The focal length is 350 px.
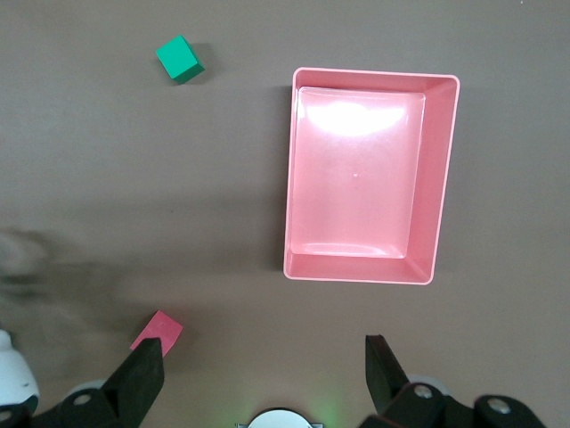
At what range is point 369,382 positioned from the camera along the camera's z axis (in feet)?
0.471

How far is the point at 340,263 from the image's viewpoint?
2.013ft

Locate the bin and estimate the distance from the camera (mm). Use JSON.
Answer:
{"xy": [442, 178], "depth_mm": 518}

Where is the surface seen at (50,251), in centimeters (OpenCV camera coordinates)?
(-45.0, 6.8, 64.9)

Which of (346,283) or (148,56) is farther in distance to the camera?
(346,283)

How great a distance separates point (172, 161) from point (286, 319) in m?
0.368

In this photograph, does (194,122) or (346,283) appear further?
(346,283)

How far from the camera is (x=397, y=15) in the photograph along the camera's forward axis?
56.6 cm

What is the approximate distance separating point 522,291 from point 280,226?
0.483 meters

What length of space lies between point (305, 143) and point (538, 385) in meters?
0.684

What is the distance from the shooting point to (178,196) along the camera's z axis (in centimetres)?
62.8

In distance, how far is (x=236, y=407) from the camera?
71.6 centimetres

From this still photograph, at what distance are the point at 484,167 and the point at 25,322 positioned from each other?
92.8 centimetres

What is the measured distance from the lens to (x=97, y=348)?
0.690 m

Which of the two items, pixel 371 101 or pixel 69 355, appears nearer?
pixel 371 101

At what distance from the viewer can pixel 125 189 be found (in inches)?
24.64

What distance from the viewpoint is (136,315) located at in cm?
67.4

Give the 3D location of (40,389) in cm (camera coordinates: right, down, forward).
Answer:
(-51.1, 36.0, 70.8)
